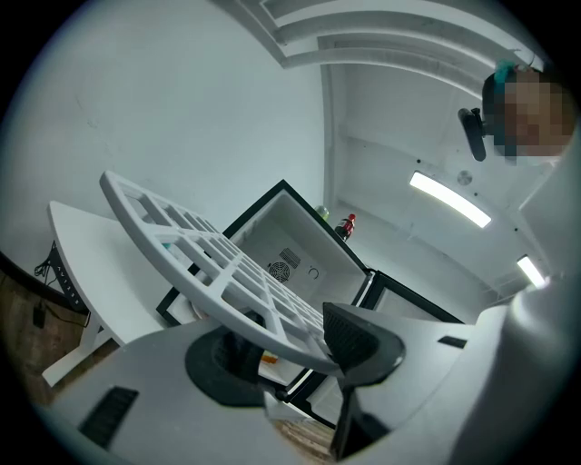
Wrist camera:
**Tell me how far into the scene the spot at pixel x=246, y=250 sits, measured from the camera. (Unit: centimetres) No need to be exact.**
Roughly 50 centimetres from the viewpoint.

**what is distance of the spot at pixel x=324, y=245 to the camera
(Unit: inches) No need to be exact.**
Around 17 inches.

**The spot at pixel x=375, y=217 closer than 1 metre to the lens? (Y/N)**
N

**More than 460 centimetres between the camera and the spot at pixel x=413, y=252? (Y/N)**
N

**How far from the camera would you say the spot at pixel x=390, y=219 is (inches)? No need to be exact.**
The spot at pixel x=390, y=219 sits about 93 inches away.

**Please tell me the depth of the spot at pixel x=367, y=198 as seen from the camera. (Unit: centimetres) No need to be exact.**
It's 245 centimetres away.

